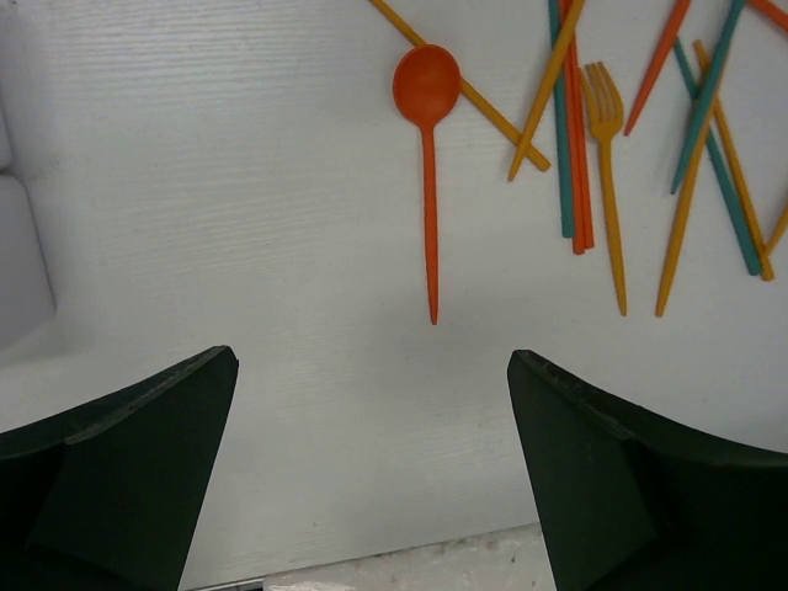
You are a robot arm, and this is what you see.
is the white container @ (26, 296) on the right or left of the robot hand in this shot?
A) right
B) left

B

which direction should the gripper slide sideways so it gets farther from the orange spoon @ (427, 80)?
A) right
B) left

B

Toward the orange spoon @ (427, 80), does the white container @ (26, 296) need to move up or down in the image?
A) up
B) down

A

